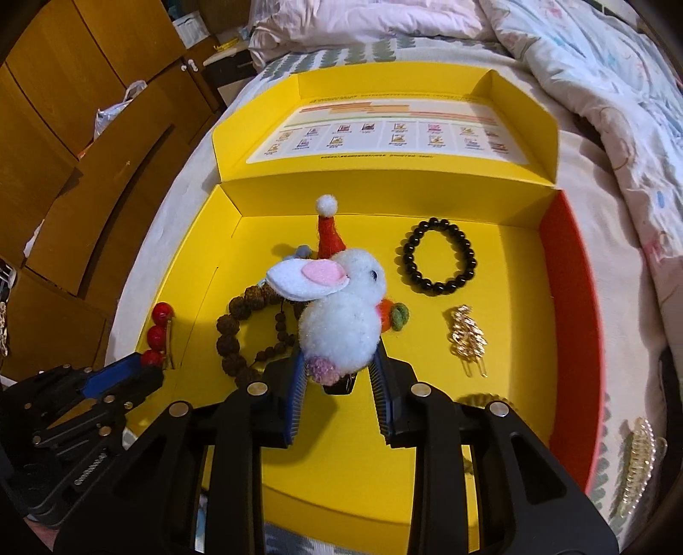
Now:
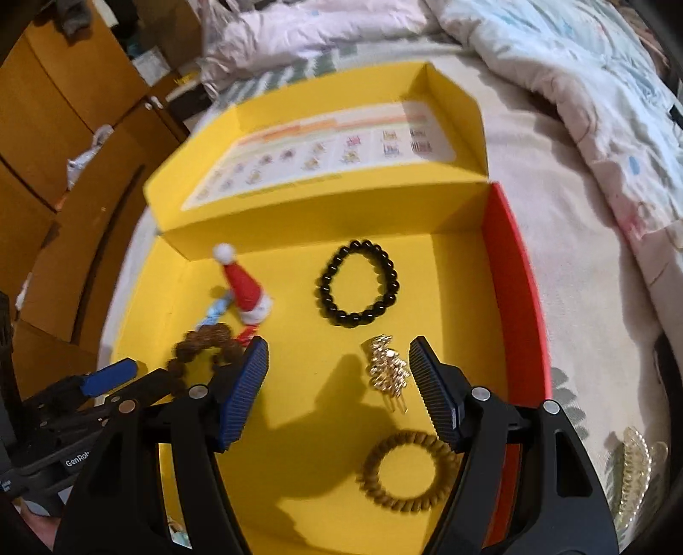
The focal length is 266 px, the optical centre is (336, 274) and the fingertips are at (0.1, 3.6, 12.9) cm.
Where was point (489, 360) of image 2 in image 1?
[546, 341]
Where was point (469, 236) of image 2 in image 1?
[529, 232]
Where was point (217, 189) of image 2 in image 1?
[290, 147]
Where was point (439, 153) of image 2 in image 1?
[513, 155]
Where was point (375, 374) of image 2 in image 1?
[457, 340]
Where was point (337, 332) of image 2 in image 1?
[419, 299]
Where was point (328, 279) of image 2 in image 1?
[411, 249]
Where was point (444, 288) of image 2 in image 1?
[511, 273]
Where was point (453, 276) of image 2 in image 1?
[517, 264]
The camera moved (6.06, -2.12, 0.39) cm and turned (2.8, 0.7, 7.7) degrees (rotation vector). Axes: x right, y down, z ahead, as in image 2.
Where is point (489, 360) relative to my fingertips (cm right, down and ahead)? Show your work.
Same point in image 1: (546, 341)
Lens distortion: too large to triangulate
Depth ≈ 14.4 cm
Right of the camera ≈ 9.9 cm
Down from the camera ≈ 5.5 cm
Offset = (right, down, depth) − fingertips = (9.9, 5.5, 14.4) − (0.1, 3.6, 12.9) = (9.8, 1.9, 1.5) cm
Would the fingertips close on that exact spot? no
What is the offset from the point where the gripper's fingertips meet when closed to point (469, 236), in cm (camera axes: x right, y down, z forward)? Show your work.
Same point in image 1: (529, 232)
Lens distortion: too large to triangulate
Depth ≈ 19.5 cm
Right of the camera ≈ 10.8 cm
Down from the camera ≈ -3.1 cm
Offset = (right, down, depth) − fingertips = (10.8, -3.1, 19.5) − (0.1, 3.6, 12.9) = (10.7, -6.7, 6.6) cm
Would the fingertips close on that exact spot? no
